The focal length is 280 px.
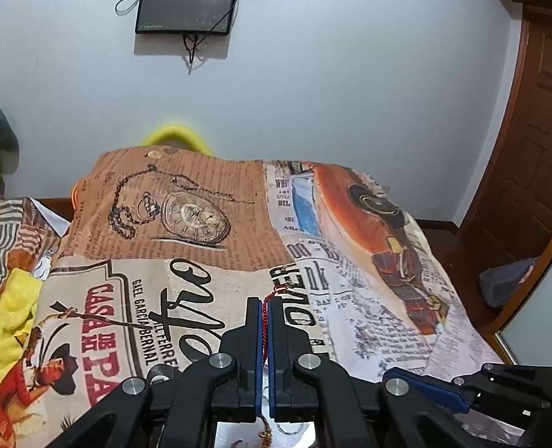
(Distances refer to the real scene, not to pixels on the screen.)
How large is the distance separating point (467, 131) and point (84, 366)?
2175 millimetres

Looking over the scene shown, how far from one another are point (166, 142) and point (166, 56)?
1.340 ft

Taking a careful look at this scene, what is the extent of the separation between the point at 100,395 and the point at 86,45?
134.8cm

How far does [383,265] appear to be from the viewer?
53.8cm

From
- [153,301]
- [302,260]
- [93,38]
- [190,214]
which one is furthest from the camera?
[93,38]

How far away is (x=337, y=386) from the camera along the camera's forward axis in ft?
0.22

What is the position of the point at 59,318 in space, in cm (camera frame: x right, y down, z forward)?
(-24.6, 10.6, 23.6)

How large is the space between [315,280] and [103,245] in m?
0.32

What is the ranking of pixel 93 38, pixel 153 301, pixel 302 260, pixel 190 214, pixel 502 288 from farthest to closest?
pixel 502 288 → pixel 93 38 → pixel 190 214 → pixel 302 260 → pixel 153 301

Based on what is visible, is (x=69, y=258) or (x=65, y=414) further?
(x=69, y=258)

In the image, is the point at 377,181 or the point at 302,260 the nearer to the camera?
the point at 302,260

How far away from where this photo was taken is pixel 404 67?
1.23 metres

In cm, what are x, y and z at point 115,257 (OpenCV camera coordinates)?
(-23.5, 4.7, 36.2)

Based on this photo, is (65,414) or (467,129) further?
(467,129)

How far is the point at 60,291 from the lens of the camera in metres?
0.28

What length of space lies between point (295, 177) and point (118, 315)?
0.55 metres

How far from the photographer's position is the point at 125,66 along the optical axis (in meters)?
0.96

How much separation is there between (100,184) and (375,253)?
56.8cm

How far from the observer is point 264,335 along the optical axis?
9.9 centimetres

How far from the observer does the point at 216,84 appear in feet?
3.70

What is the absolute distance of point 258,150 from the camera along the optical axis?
1.35 m

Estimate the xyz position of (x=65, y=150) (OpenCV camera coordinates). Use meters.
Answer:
(-1.038, -0.381, 1.069)

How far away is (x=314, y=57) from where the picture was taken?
1.14 metres
